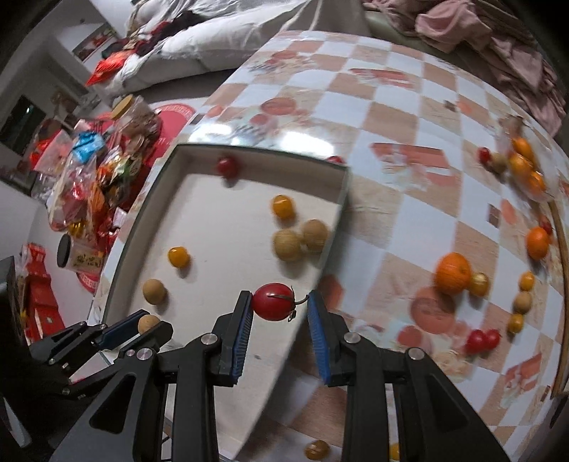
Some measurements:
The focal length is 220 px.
For this image, determine the depth of the spot at pixel (293, 238). Tell me briefly.
17.4 cm.

For this image, determine the depth of the spot at pixel (176, 67). Tell me briefly.
104.3 cm.

For this image, determine the depth of the spot at pixel (172, 197). Tell me briefly.
25.0 cm.

For this image, determine the depth of the spot at pixel (218, 135). Tell me briefly.
26.5 cm.

For this image, determine the depth of the spot at pixel (313, 361). Tell me briefly.
16.7 cm.

